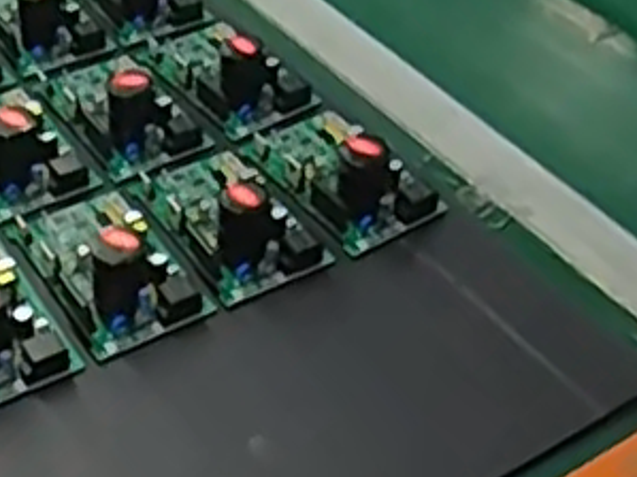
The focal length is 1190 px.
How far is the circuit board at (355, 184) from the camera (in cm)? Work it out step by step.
Opposite edges: (240, 149), (445, 210)
Real size ≈ 12.7 cm
Size in the image = √((445 - 240)² + (210 - 149)²) = 214 px
Distance = focal length × real size / size in the image = 1190 × 12.7 / 214 = 70.6 cm
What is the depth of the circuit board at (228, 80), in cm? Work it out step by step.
Opposite edges: (138, 50), (319, 102)
Real size ≈ 12.4 cm
Size in the image = √((319 - 138)² + (102 - 50)²) = 188 px
Distance = focal length × real size / size in the image = 1190 × 12.4 / 188 = 78.5 cm
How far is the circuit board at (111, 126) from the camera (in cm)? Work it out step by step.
Opposite edges: (31, 85), (213, 146)
Real size ≈ 12.0 cm
Size in the image = √((213 - 31)² + (146 - 85)²) = 192 px
Distance = focal length × real size / size in the image = 1190 × 12.0 / 192 = 74.4 cm
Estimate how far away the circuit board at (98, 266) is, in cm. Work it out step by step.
Opposite edges: (5, 227), (216, 310)
Real size ≈ 12.3 cm
Size in the image = √((216 - 5)² + (310 - 227)²) = 227 px
Distance = focal length × real size / size in the image = 1190 × 12.3 / 227 = 64.5 cm
